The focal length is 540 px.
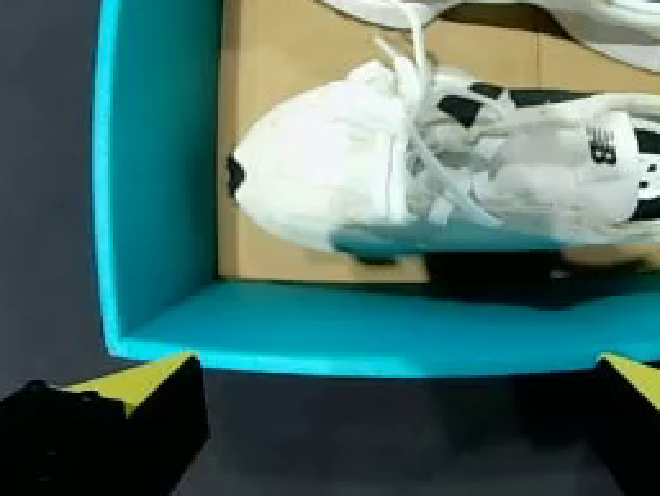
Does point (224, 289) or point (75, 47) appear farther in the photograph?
point (75, 47)

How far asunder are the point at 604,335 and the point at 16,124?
1.371ft

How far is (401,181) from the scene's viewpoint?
0.245m

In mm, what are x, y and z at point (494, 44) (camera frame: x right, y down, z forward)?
(102, -127, 311)

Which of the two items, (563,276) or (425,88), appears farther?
(563,276)

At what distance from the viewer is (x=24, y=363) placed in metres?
0.397

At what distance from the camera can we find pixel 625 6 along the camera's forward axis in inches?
8.51

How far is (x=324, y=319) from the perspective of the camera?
0.267 metres

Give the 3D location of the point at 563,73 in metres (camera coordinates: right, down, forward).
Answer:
(0.148, -0.109, 0.308)

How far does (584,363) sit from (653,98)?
138mm

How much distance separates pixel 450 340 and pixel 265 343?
0.079 metres

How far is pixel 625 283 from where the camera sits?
29.5cm

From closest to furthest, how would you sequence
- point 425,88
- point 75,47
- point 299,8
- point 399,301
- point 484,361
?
point 484,361
point 425,88
point 399,301
point 299,8
point 75,47

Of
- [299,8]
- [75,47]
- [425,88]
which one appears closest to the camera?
[425,88]

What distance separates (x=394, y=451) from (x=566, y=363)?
0.647 ft

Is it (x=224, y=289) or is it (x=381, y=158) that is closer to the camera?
(x=381, y=158)

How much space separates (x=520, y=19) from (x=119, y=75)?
243 millimetres

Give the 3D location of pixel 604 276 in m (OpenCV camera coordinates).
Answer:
(0.178, 0.023, 0.321)

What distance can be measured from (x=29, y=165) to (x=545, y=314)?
37.0 centimetres

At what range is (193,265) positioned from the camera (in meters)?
0.310

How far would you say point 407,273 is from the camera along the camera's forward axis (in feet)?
1.111

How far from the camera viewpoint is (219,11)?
12.71 inches

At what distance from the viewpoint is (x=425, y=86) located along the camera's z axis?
0.747 ft
